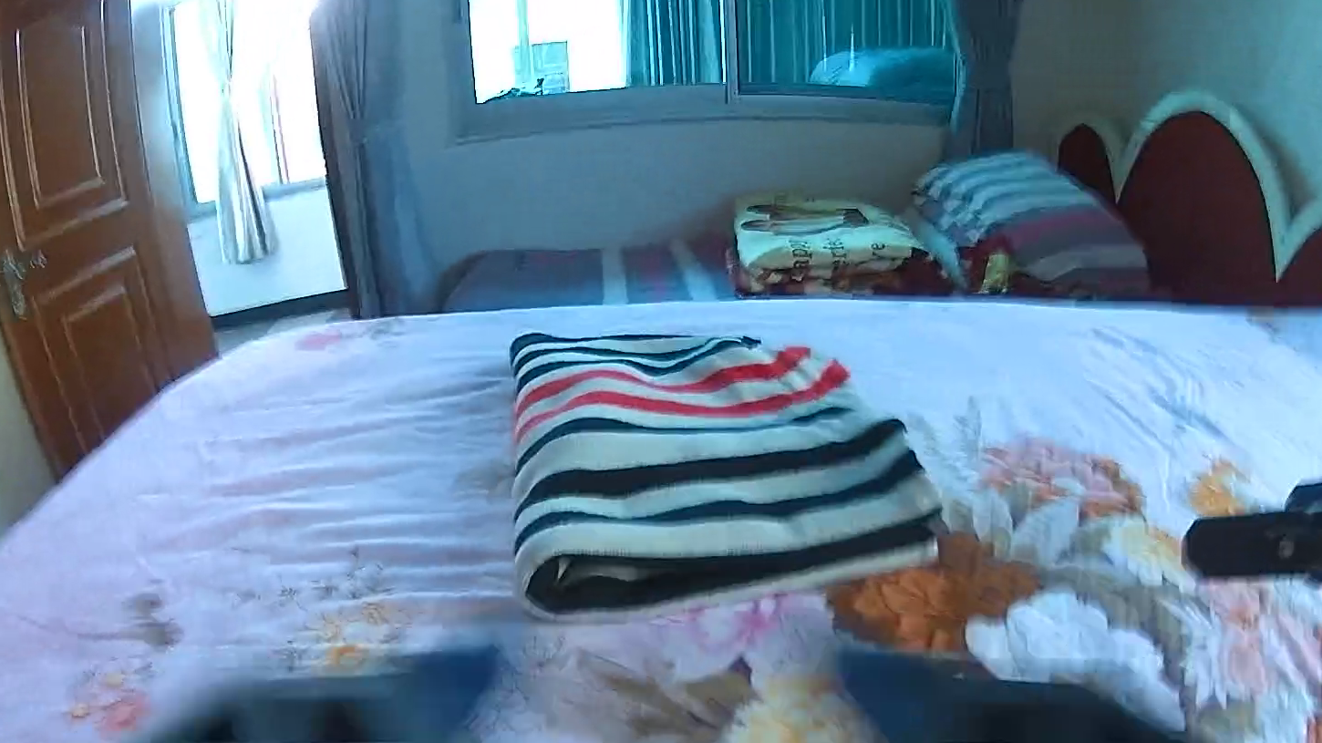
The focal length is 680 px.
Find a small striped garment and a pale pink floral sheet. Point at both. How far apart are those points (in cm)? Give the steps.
Small striped garment: at (682, 469), depth ≈ 35.8 cm
Pale pink floral sheet: at (307, 505), depth ≈ 40.0 cm
Gap in the image plane ≈ 24.5 cm
Depth gap = 40.0 − 35.8 = 4.2 cm
Total distance = √(gap in the image plane² + depth gap²) = √(24.5² + 4.2²) = 24.9 cm
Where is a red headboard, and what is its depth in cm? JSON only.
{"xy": [1193, 184], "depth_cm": 127.3}
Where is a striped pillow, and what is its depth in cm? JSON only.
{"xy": [1057, 230], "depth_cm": 138.9}
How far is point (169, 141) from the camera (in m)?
1.707
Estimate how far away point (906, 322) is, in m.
0.644
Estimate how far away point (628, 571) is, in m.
0.313
